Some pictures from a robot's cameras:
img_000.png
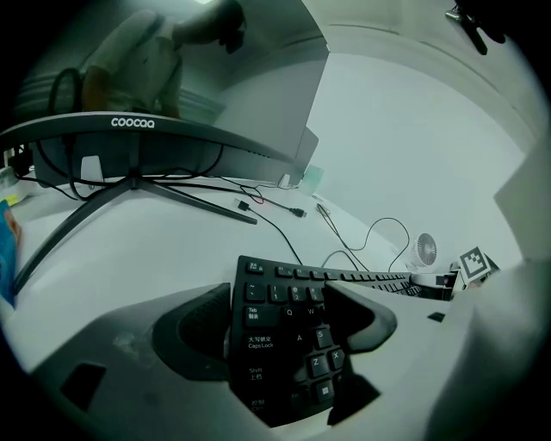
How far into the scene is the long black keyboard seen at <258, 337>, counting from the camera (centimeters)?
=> Around 6.6 cm.
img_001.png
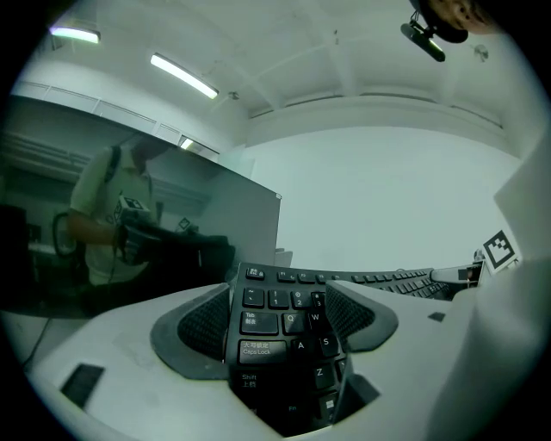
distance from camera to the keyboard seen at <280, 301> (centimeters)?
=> Roughly 9.4 cm.
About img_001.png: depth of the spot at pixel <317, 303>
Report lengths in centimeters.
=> 9.8 cm or so.
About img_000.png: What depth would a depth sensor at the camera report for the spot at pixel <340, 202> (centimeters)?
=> I'd estimate 67.3 cm.
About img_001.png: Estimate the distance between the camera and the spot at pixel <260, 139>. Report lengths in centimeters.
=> I'd say 244.8 cm.
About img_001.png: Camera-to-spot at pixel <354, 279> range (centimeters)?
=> The depth is 12.2 cm.
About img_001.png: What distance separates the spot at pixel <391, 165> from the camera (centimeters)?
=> I'd estimate 102.3 cm.
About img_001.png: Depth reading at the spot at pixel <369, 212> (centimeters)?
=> It's roughly 111.4 cm from the lens.
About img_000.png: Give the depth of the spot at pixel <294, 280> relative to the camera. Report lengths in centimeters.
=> I'd estimate 11.5 cm.
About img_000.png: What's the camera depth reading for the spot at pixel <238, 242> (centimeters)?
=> It's about 16.6 cm away.
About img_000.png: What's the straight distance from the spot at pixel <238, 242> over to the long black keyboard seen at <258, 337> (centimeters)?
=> 11.6 cm or so.
